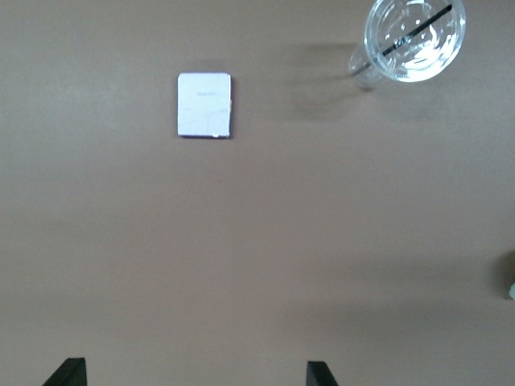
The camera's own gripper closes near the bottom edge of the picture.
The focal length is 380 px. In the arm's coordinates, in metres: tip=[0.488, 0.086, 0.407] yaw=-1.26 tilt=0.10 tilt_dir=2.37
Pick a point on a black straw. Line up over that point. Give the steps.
Black straw: pixel (410, 34)
Where the gripper would land: (238, 229)
Offset right in the picture: about 0.181 m
Offset up in the picture: about 0.220 m
Picture right, in the arm's axes = (cos(yaw), sin(yaw)) = (cos(-1.26), sin(-1.26)) = (0.306, -0.952)
Picture up, in the arm's axes = (-sin(yaw), cos(yaw)) = (0.952, 0.306)
Move = offset right * picture right + offset up * picture up = 0.181 * (0.306, -0.952) + 0.220 * (0.952, 0.306) = (0.265, -0.105) m
Goal = tip + move = (0.488, 0.086) + (0.265, -0.105) = (0.753, -0.019) m
Distance to move = sqrt(0.265^2 + (-0.105)^2) = 0.285 m
Already lined up (within 0.02 m)? 0.285 >= 0.02, so no
